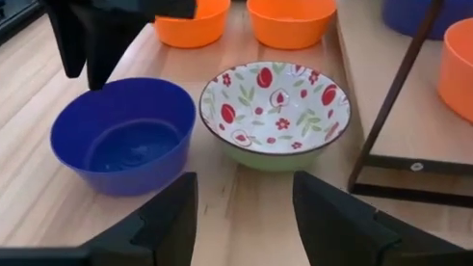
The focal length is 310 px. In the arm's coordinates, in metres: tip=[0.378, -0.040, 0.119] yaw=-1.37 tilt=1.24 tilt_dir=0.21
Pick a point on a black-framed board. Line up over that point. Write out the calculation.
Black-framed board: at (429, 151)
Going straight down, the gripper lands: below the picture
Offset right in the picture ≈ 0.138 m
Offset up in the picture ≈ 0.090 m
Picture right, in the arm's axes = (cos(yaw), sin(yaw)) = (cos(-1.37), sin(-1.37)) = (0.199, -0.980)
Picture up, in the arm's axes = (-sin(yaw), cos(yaw)) = (0.980, 0.199)
Move = offset right · picture right + offset up · picture up = 0.138 · (0.199, -0.980) + 0.090 · (0.980, 0.199) = (0.116, -0.117) m
New position = tip + move = (0.378, -0.040) + (0.116, -0.117) = (0.494, -0.157) m
Length of the move = √(0.116² + (-0.117)²) = 0.165 m
Already lined up (within 0.02 m)? 0.165 ≥ 0.02, so no
